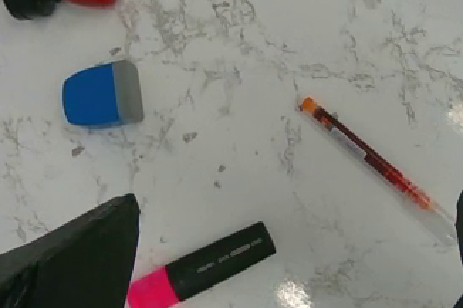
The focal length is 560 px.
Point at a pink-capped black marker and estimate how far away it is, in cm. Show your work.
Position in the image: (199, 270)
Opposite edges: (190, 252), (208, 288)
Apparent size = √((208 − 190)² + (288 − 252)²) = 40 px
True size ≈ 2.7 cm
Depth = focal length × true size / apparent size = 560 × 2.7 / 40 = 37.8 cm
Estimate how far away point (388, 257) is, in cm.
37.7
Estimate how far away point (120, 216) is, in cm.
13.5
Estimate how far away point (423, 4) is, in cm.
40.3
